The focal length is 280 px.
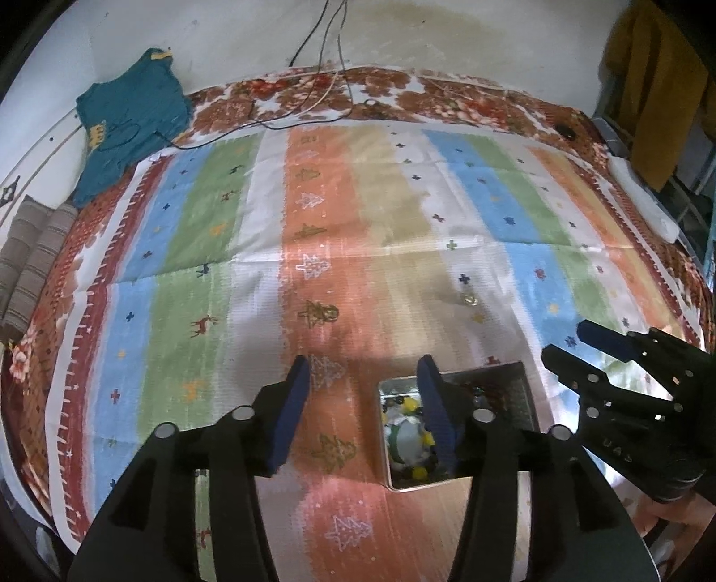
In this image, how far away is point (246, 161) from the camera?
1.510ft

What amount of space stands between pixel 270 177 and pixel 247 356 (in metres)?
0.319

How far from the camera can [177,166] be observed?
46.2cm

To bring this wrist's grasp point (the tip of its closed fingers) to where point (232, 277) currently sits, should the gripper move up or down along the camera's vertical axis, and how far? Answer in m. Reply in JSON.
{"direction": "up", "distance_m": 0.057}

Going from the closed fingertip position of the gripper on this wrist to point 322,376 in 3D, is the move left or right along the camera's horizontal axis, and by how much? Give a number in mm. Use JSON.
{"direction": "left", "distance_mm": 40}

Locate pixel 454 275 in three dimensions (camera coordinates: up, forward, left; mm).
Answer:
(26, 347, -121)

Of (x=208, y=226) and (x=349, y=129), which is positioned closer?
(x=208, y=226)

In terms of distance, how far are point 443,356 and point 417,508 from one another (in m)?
0.167

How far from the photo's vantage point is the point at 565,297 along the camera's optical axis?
0.345 m

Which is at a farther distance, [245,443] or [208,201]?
[208,201]

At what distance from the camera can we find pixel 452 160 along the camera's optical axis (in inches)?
19.95

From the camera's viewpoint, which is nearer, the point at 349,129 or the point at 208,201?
the point at 208,201

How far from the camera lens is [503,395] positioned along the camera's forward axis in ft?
0.796

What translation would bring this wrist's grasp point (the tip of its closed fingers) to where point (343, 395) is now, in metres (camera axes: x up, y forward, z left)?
(-0.064, 0.127, 0.018)

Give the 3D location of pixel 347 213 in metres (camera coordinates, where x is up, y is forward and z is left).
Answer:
(0.121, 0.396, 0.022)

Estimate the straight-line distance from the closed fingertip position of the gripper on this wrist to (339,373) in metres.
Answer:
0.148

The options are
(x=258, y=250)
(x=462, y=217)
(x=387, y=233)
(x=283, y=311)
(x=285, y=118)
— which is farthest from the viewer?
(x=285, y=118)

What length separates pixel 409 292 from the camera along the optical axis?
332 mm

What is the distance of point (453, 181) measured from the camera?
463 millimetres

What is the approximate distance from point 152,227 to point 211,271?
0.195 m

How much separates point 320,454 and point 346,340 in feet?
0.405

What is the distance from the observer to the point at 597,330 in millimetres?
150

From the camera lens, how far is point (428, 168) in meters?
0.479

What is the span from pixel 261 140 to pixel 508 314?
1.891 ft

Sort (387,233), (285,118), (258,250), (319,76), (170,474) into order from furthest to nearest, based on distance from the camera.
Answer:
(319,76)
(285,118)
(387,233)
(258,250)
(170,474)

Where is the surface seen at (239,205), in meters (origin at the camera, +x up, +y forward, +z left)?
(0.145, 0.395, 0.199)

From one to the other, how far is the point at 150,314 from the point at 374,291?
0.300m
